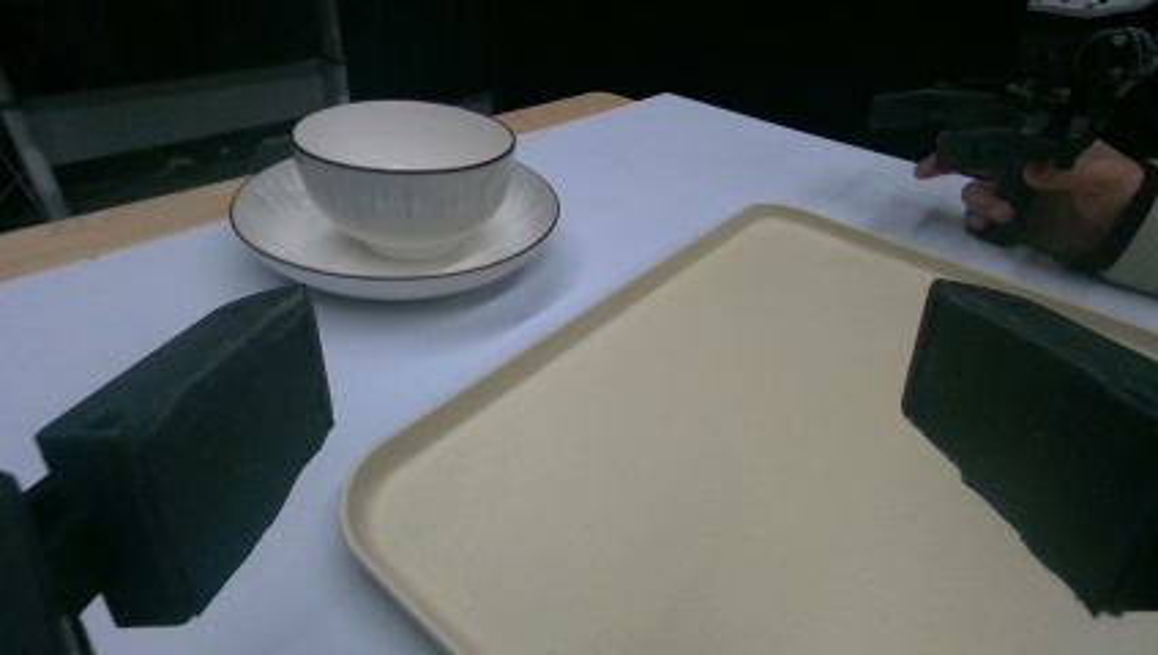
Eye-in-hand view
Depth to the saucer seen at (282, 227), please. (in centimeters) Around 33.3 cm
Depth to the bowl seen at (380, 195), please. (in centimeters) Around 27.4 cm
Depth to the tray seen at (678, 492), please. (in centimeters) Around 22.4 cm
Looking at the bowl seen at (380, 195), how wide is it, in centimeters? Around 9.9 cm
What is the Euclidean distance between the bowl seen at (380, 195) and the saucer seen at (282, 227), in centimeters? Around 9.6 cm
